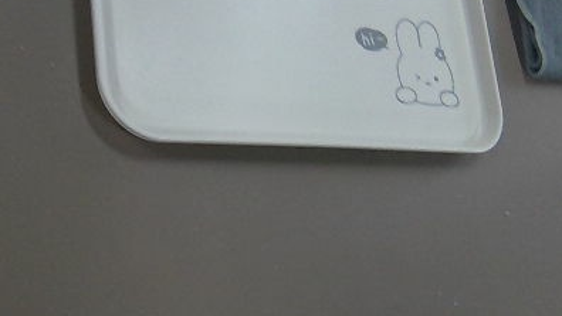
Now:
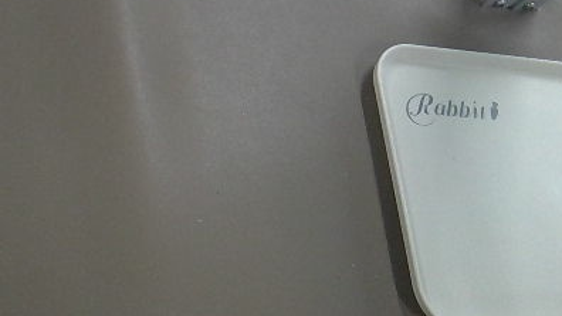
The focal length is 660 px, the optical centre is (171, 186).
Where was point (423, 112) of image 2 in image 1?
out of view
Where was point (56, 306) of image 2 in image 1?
out of view
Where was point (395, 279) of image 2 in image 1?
[76, 69]
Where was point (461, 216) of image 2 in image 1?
[178, 2]
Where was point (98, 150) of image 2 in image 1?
out of view
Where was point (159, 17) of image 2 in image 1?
out of view
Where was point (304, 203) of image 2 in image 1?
out of view
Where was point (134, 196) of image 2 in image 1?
out of view
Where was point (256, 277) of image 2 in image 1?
out of view
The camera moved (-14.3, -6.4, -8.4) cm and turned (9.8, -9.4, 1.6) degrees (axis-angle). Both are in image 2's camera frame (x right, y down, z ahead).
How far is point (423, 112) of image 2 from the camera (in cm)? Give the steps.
In image 1: out of view, so can't triangulate
Depth by eye ≈ 50.1 cm
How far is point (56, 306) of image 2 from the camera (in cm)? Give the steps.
In image 1: out of view, so can't triangulate
Depth by eye ≈ 37.6 cm
